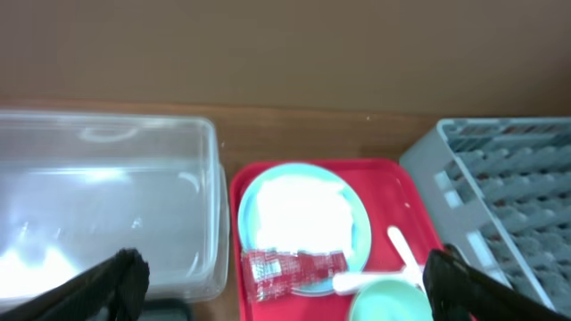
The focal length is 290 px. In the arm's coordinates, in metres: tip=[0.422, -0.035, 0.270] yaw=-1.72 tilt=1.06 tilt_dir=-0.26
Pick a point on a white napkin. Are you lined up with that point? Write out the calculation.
White napkin: at (296, 211)
Where the gripper would land if it went straight down: below the picture
Gap right in the picture ≈ 0.072 m
Gap up in the picture ≈ 0.149 m
Picture right, in the arm's axes = (cos(yaw), sin(yaw)) = (cos(-1.72), sin(-1.72)) = (-0.149, -0.989)
Picture up, in the arm's axes = (-sin(yaw), cos(yaw)) = (0.989, -0.149)
Move = gap right · picture right + gap up · picture up = 0.072 · (-0.149, -0.989) + 0.149 · (0.989, -0.149) = (0.137, -0.093) m
Goal = tip + move = (0.422, -0.035) + (0.137, -0.093) = (0.559, -0.128) m
Length of the move = √(0.137² + (-0.093)²) = 0.166 m
Lined up (within 0.02 m)? 0.166 ≥ 0.02, so no
